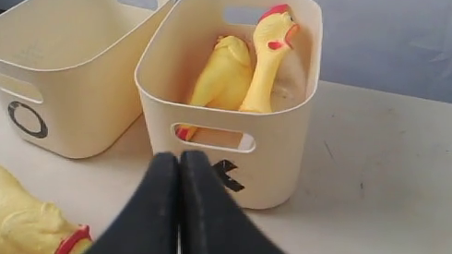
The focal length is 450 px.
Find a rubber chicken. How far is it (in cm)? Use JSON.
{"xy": [224, 79], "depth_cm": 54.9}
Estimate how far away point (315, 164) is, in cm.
53.0
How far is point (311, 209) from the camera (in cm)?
47.7
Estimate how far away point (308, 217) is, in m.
0.47
